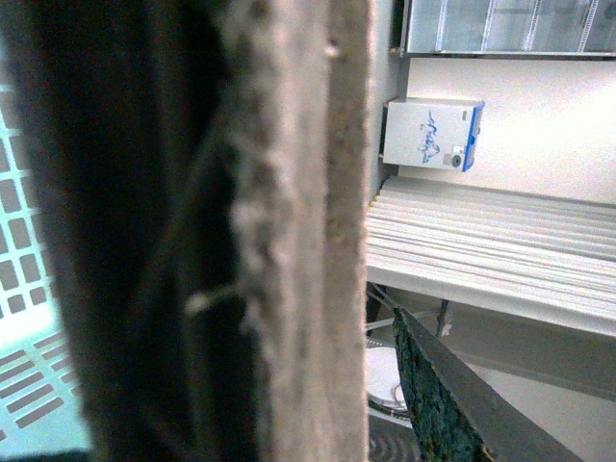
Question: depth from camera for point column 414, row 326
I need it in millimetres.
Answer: That's 89 millimetres.

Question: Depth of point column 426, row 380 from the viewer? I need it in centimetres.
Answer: Its depth is about 7.9 centimetres.

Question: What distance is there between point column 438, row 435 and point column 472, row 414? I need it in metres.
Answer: I'd say 0.013 metres.

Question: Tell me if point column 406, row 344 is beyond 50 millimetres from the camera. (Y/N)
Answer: Y

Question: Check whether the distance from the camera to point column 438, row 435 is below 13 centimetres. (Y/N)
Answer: Y

